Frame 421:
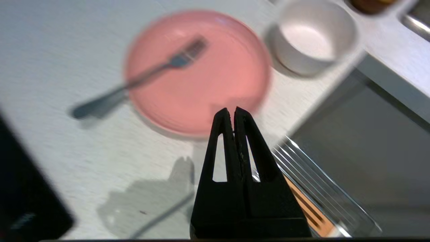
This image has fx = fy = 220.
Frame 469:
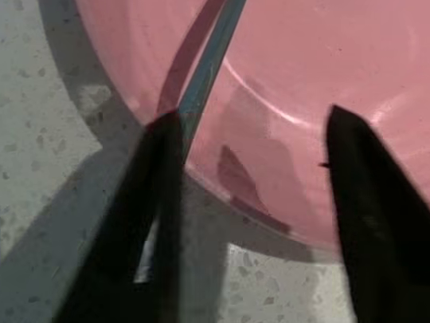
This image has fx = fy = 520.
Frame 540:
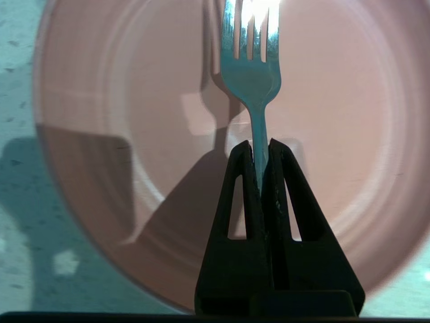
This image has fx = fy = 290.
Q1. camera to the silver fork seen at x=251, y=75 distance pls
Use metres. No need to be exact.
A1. 0.14 m.

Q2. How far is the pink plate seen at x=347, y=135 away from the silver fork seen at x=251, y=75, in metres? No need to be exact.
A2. 0.06 m.

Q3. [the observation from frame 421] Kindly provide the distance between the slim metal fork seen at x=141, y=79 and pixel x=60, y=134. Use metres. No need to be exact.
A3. 0.13 m.

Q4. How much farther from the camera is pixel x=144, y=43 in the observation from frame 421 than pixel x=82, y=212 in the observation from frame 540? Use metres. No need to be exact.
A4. 0.19 m.

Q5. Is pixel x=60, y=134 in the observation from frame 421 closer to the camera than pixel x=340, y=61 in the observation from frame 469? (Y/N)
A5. N.

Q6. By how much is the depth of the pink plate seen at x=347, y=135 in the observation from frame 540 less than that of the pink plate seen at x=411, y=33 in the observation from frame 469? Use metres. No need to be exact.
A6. 0.03 m.

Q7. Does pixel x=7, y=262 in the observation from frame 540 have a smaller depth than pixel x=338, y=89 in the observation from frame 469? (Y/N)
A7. Y.

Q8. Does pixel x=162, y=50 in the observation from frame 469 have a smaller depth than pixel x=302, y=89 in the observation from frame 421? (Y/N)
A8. Y.

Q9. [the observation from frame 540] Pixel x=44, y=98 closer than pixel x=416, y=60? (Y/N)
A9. Y.

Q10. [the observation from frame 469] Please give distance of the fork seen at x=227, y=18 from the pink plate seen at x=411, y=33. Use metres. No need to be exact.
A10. 0.07 m.

